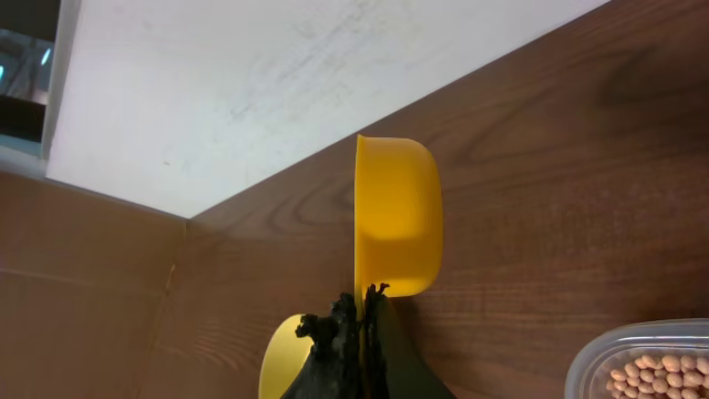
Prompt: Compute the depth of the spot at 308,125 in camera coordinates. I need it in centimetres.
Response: approximately 53.7 cm

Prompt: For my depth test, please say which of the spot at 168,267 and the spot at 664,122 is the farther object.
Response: the spot at 168,267

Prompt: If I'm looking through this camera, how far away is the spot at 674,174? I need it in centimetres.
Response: approximately 23.8 cm

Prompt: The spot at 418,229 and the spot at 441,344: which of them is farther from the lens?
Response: the spot at 441,344

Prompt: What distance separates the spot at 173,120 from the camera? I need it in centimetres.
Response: approximately 56.3 cm

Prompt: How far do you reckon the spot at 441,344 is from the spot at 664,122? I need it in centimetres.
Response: approximately 24.3 cm

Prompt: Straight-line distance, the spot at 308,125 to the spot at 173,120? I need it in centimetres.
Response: approximately 21.8 cm

